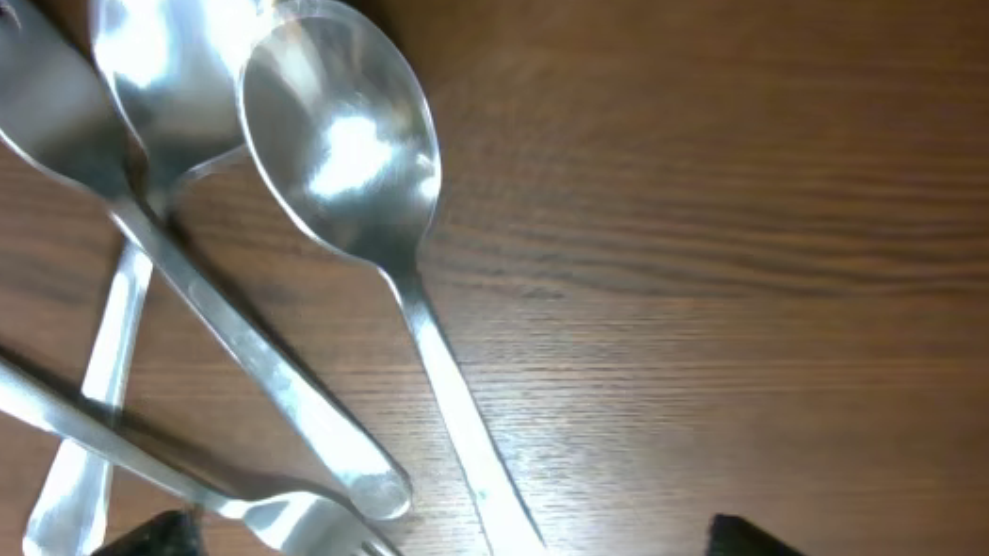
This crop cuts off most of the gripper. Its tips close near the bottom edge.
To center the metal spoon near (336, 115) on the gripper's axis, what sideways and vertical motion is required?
Left 1.1 in / up 2.1 in
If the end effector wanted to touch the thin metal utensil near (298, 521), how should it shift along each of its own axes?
Left 1.9 in / down 2.6 in / forward 3.0 in
